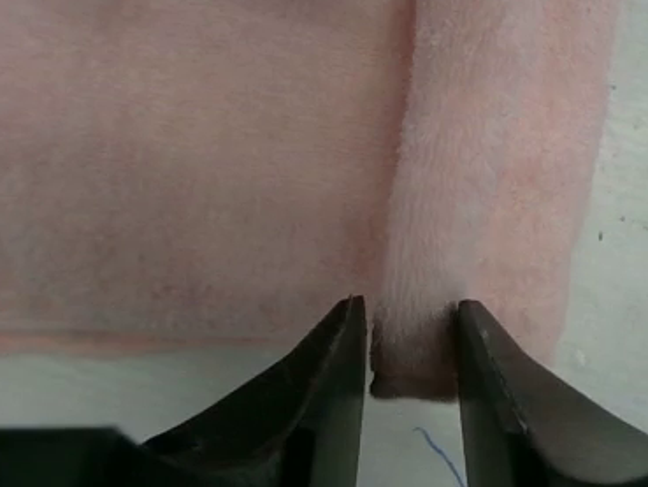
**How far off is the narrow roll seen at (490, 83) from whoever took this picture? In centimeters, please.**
17.1 cm

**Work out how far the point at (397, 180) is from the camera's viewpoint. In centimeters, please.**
17.2 cm

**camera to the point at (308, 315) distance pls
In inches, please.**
7.6 in

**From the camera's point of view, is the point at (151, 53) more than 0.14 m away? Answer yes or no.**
yes

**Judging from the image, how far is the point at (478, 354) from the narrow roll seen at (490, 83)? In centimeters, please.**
8.7 cm

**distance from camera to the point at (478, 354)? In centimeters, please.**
10.8 cm

